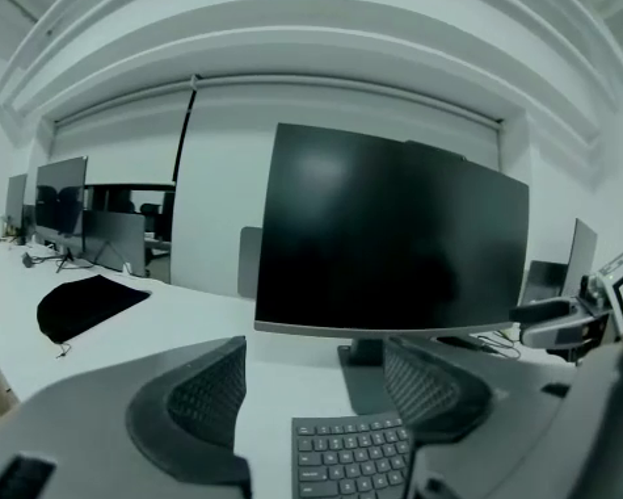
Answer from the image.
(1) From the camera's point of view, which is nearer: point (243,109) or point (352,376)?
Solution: point (352,376)
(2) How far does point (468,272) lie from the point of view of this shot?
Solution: approximately 30.2 centimeters
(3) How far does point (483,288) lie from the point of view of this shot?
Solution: approximately 30.6 centimeters
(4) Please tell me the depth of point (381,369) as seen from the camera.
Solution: approximately 36.4 centimeters
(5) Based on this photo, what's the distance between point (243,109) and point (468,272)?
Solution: approximately 112.4 centimeters
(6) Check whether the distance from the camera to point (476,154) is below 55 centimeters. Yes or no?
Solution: no
